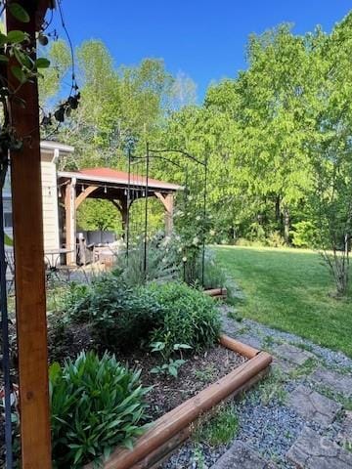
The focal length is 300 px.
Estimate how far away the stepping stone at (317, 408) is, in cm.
206.8
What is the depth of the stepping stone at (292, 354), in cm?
282.6
